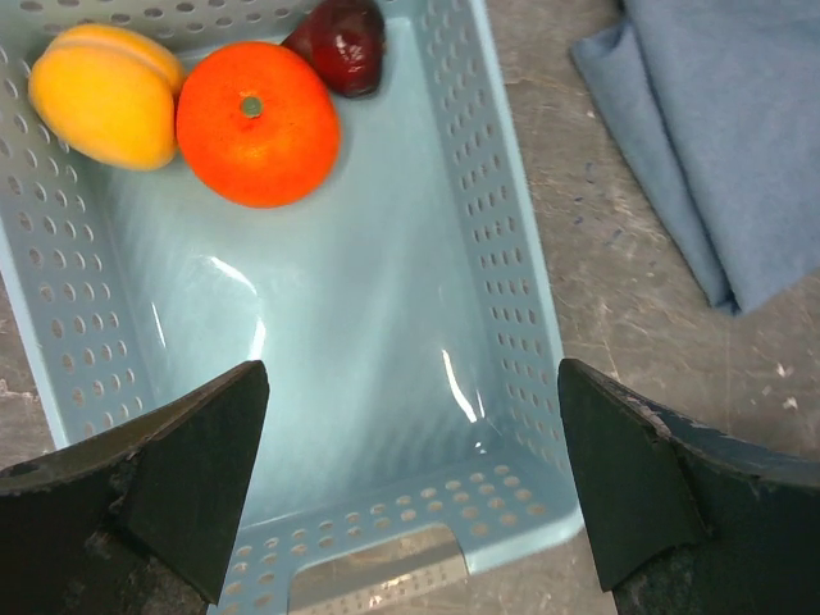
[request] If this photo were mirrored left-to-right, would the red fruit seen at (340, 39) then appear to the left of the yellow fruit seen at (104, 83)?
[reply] yes
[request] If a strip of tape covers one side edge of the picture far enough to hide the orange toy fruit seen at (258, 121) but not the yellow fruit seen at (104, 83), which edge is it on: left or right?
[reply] right
